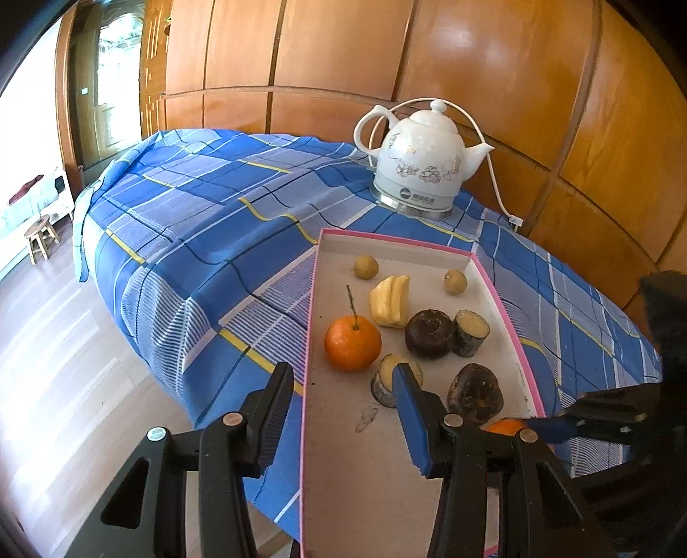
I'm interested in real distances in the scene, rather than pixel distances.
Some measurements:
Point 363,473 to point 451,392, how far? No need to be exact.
Approximately 8 cm.
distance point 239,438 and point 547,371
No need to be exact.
~27 cm
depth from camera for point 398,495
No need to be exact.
That's 13 cm.
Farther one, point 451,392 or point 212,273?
Point 212,273, by depth.
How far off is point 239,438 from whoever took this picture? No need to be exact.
7 cm.
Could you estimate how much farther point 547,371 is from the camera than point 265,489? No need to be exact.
I'd say 5 cm.
